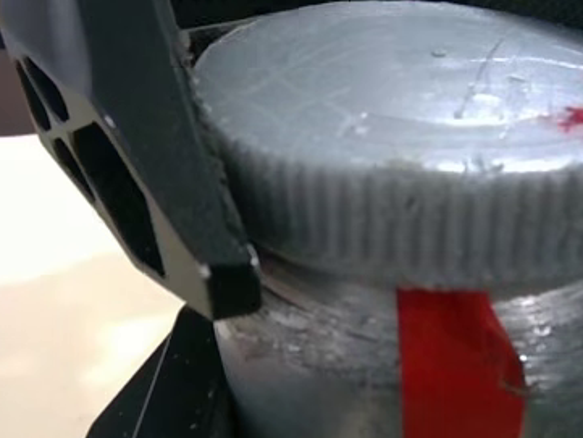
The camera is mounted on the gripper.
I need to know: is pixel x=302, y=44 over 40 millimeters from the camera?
yes
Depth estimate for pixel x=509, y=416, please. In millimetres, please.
54 millimeters
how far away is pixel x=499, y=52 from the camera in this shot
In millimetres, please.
65 millimeters
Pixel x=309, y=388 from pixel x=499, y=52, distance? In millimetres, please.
39 millimeters
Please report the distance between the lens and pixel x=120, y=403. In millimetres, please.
67 millimeters
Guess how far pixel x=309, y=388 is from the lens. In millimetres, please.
58 millimeters
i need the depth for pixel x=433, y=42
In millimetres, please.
68 millimeters
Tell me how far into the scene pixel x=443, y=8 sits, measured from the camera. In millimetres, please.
75 millimeters
